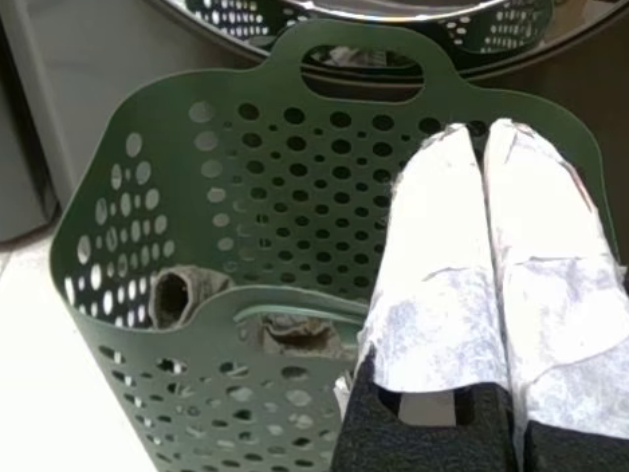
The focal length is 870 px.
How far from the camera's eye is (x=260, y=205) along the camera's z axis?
0.809 meters

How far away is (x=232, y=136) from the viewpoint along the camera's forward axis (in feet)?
2.486

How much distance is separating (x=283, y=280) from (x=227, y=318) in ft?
1.151

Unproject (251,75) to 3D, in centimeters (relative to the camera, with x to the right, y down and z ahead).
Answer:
(-5.0, -13.0, 71.6)

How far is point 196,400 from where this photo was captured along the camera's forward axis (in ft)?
1.972

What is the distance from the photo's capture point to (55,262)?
1.941 feet

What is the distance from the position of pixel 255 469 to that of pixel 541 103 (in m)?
0.357

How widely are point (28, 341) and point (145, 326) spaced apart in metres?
0.225

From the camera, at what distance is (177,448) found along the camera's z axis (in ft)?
2.175

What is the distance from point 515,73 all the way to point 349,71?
0.448 ft

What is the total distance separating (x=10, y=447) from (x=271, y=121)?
387mm

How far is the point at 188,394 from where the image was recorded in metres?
0.596

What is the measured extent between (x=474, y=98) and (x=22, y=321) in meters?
0.529

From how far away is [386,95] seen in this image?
2.332 ft

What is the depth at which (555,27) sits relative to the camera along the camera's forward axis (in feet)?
2.197

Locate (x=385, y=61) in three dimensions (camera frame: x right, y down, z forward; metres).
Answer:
(0.057, -0.139, 0.690)

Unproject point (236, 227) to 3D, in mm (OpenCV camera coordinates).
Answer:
(-70, -9, 827)

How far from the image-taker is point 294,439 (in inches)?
24.67
